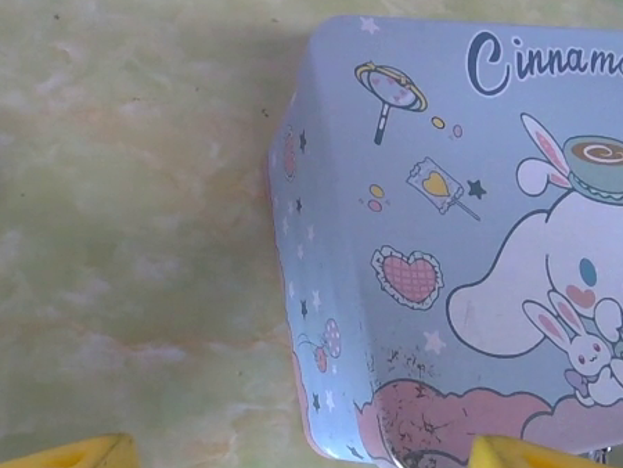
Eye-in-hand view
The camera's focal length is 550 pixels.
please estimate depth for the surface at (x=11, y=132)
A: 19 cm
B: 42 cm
A: 19 cm
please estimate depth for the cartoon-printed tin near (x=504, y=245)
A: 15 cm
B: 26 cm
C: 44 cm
A: 15 cm
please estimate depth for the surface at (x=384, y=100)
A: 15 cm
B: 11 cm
A: 15 cm
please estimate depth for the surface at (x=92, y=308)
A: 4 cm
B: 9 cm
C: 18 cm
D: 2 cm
C: 18 cm
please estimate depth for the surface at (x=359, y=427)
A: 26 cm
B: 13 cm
B: 13 cm
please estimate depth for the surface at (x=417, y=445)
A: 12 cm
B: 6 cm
A: 12 cm
